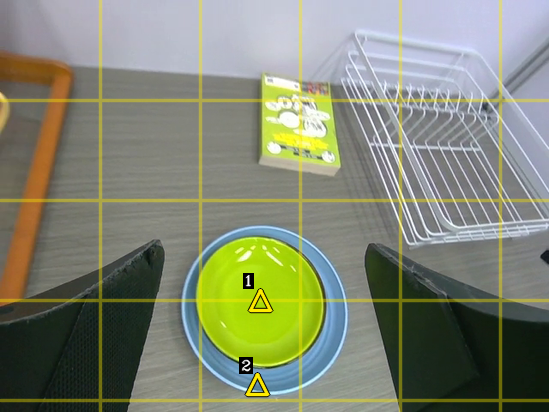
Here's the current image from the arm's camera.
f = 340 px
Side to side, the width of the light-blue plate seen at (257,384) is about 20 centimeters.
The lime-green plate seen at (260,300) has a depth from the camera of 40 centimeters.
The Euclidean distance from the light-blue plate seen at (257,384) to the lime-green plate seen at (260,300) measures 9 centimeters.
